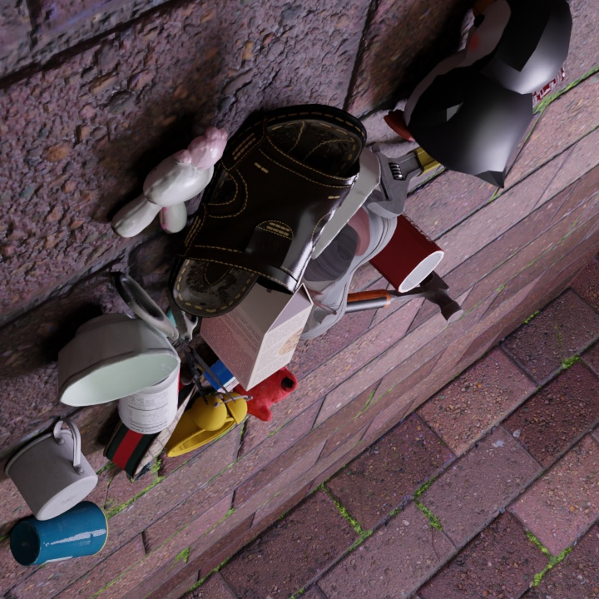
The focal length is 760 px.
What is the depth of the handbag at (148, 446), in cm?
100.0
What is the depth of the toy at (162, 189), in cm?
61.2
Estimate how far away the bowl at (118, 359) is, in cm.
72.8
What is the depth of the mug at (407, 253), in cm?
105.6
